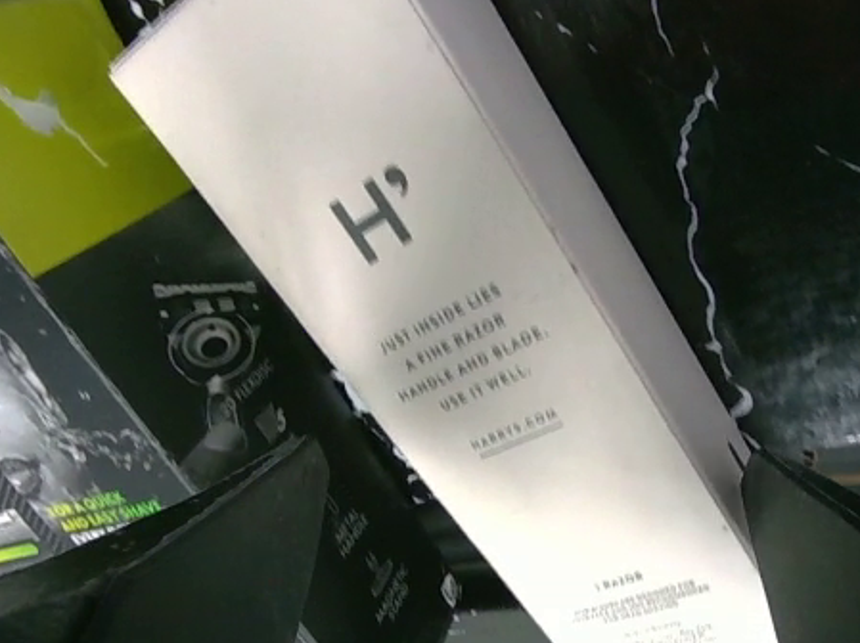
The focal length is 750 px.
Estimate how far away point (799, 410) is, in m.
0.17
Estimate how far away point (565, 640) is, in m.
0.17
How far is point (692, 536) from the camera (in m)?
0.15
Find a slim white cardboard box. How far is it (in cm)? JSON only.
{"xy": [339, 87], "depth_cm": 12.0}
